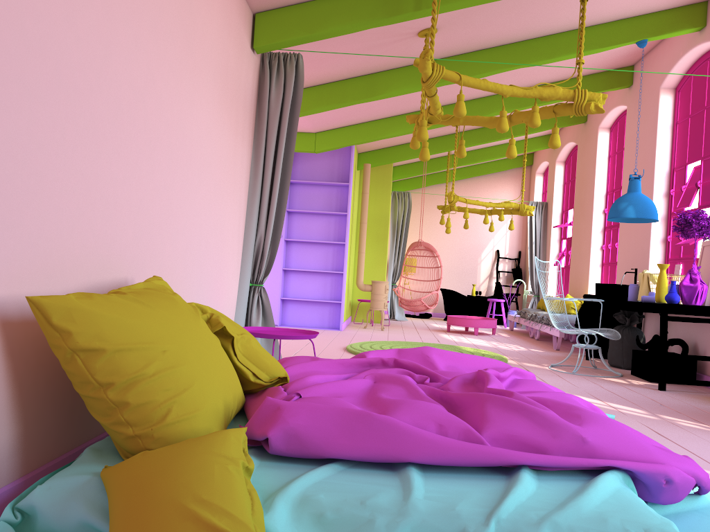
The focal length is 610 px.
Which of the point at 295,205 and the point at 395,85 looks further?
the point at 295,205

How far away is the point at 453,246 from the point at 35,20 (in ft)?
44.1

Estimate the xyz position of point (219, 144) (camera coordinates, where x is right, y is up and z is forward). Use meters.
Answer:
(-0.94, 0.89, 4.24)

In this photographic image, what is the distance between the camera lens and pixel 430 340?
9.15m

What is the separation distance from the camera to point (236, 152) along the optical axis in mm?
4713

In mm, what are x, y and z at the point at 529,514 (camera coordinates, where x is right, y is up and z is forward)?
(523, -725, 1846)

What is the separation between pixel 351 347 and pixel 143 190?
4497 millimetres

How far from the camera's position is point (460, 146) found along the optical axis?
5.86 metres

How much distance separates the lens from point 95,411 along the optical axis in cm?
203

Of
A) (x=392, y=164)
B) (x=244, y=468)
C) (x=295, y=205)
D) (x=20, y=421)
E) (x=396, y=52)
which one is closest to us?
(x=244, y=468)

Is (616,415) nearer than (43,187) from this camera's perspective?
No

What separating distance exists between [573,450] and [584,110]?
3.41 m

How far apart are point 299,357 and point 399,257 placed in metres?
9.82

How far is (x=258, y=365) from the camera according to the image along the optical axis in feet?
9.26

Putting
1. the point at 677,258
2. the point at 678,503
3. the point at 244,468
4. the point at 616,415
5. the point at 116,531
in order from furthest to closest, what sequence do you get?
the point at 677,258
the point at 616,415
the point at 678,503
the point at 244,468
the point at 116,531

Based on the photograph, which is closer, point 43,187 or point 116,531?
point 116,531

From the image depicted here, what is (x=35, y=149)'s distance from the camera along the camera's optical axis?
209 centimetres

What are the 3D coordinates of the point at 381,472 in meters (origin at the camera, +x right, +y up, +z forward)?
(0.09, -0.68, 2.09)

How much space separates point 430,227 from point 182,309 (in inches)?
511

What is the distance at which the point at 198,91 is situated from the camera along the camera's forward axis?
3737 millimetres

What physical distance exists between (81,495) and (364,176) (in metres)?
8.96

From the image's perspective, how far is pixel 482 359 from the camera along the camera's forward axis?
3624 millimetres

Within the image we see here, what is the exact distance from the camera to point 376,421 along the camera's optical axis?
6.99ft
